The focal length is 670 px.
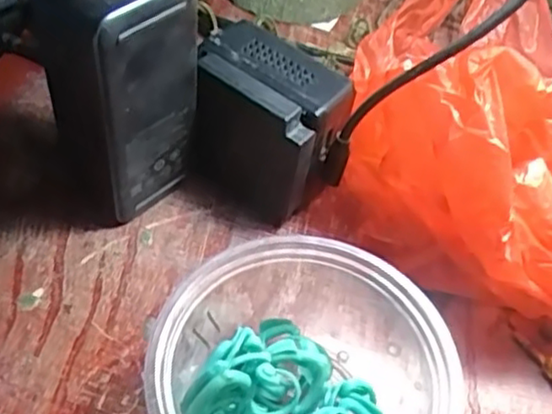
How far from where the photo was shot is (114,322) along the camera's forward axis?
32.1cm

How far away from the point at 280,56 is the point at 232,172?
64mm

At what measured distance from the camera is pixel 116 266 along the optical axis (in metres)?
0.341

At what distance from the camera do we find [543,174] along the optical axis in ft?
0.956

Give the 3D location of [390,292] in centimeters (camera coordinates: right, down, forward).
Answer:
(4.6, 3.4, 27.3)

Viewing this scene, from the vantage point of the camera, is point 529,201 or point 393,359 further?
point 393,359

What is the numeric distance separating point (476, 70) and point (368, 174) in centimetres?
10.3

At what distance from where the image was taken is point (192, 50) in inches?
11.93

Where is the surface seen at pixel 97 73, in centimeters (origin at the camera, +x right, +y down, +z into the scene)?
(-7.3, -5.4, 27.2)

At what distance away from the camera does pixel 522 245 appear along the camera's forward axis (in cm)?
29.1

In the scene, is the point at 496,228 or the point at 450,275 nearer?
the point at 496,228

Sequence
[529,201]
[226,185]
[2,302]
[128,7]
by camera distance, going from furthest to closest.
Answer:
[226,185] > [2,302] > [529,201] > [128,7]

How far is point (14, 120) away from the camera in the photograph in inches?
15.50

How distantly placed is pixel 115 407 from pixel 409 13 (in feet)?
0.906

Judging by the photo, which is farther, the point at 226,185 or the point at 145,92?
the point at 226,185

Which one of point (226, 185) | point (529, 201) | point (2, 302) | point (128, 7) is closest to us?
point (128, 7)

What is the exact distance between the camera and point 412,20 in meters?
0.410

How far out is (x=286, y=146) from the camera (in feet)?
1.041

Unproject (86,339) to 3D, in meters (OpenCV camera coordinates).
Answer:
(-0.088, 0.061, 0.314)

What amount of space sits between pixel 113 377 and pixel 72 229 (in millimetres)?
85

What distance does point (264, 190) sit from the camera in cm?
34.4

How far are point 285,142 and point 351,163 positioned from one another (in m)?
0.061

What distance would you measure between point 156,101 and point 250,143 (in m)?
0.051
